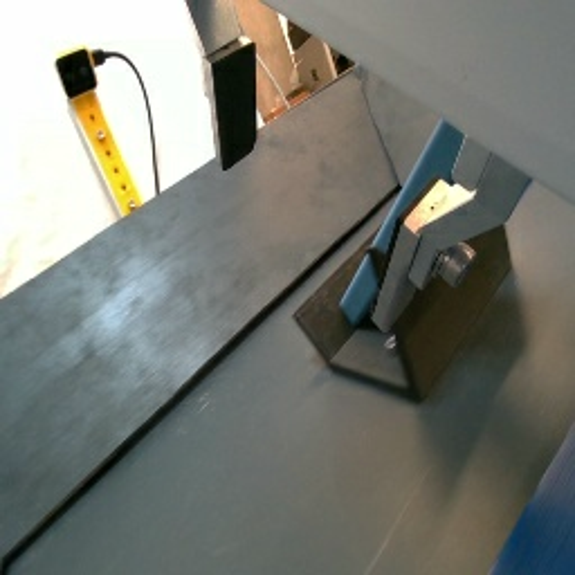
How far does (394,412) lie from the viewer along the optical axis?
0.20m

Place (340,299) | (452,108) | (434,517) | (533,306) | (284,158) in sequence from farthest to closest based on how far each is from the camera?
(284,158)
(340,299)
(533,306)
(434,517)
(452,108)

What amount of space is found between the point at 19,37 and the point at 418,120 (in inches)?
22.03

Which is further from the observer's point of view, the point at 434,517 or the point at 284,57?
the point at 284,57

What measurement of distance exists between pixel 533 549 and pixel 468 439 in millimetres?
48

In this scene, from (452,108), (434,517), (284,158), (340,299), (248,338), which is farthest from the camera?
(284,158)

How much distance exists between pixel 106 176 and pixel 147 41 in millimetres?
190

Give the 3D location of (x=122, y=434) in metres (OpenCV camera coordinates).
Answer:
(-0.149, 0.102, 0.330)

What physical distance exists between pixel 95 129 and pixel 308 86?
2.79m

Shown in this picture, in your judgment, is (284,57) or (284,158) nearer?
(284,158)

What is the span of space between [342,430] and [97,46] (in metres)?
0.56

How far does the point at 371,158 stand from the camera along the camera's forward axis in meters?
0.54

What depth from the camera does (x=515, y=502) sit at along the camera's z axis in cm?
13.8

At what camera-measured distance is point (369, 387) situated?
0.757ft

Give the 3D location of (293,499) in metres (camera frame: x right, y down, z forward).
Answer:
(0.007, 0.087, 0.194)

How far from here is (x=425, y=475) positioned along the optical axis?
0.17 meters

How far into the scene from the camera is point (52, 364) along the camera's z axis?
35.5 cm

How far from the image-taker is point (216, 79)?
7.25 inches

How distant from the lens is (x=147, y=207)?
458 millimetres

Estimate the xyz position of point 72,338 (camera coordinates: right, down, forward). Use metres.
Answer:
(-0.220, 0.038, 0.370)

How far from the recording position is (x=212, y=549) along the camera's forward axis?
0.644 ft

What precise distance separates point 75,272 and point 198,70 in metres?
0.34

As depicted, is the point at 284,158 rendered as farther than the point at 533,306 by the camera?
Yes
